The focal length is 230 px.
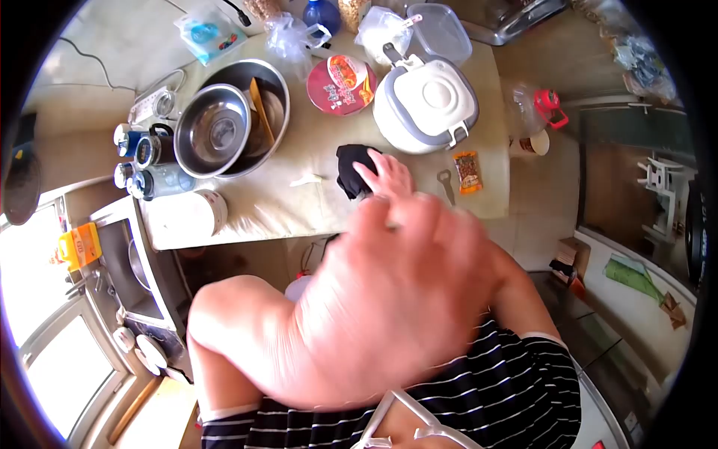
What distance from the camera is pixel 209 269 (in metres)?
1.703

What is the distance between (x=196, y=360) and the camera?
17.7cm

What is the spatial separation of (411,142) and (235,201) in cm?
46.3

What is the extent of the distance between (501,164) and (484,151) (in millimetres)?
67

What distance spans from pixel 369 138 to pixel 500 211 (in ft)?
1.339

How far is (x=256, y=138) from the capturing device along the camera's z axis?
49.8 centimetres

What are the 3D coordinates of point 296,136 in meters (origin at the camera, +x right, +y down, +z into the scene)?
(-0.137, -0.235, 0.511)

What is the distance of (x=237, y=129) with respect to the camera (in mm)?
426

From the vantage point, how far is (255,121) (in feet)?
1.559

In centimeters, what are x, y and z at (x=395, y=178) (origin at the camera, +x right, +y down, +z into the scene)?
(7.8, -10.2, 41.2)

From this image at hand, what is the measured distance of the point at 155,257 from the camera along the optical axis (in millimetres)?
609

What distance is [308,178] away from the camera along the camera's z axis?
53.8cm

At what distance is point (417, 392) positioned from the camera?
0.162m

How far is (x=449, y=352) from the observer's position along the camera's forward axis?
8.6 cm

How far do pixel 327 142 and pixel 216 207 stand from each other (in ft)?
1.023

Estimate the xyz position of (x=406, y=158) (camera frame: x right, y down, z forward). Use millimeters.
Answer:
(126, -180, 521)
